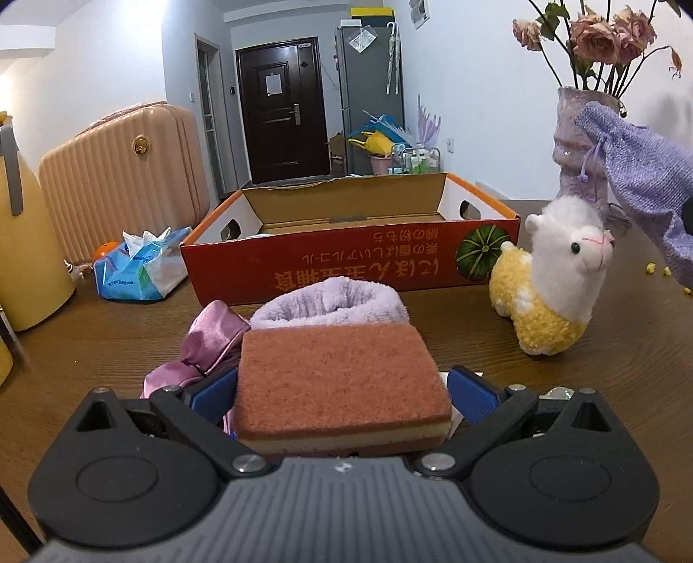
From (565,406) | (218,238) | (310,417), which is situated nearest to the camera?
(565,406)

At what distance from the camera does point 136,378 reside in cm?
22.7

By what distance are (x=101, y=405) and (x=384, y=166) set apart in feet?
8.425

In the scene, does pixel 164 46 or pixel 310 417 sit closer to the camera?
pixel 310 417

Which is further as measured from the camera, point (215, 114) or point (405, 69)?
point (215, 114)

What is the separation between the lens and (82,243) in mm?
428

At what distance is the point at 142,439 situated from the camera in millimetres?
59

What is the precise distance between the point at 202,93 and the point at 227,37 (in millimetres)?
1333

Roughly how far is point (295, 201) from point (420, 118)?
2.077 m

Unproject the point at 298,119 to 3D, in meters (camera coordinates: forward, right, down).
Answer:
(4.129, -0.668, -2.416)

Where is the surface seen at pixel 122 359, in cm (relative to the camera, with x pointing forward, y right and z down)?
(24.8, -20.9, 6.6)

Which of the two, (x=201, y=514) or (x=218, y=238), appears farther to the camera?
(x=218, y=238)

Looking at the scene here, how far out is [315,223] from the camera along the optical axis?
50.0 centimetres

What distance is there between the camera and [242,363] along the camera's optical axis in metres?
0.140

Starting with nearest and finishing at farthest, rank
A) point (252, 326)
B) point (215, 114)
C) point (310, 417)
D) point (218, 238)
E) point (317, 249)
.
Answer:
point (310, 417)
point (252, 326)
point (317, 249)
point (218, 238)
point (215, 114)

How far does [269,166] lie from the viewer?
4457 mm

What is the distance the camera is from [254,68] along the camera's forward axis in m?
3.673

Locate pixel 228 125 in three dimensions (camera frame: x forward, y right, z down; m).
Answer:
(3.519, -1.467, -2.056)

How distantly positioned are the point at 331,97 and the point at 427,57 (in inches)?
105.03

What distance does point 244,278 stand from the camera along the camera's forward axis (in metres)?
0.296

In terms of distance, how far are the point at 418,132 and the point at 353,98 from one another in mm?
748

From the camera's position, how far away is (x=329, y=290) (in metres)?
0.223

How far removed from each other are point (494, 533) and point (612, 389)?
0.223 m
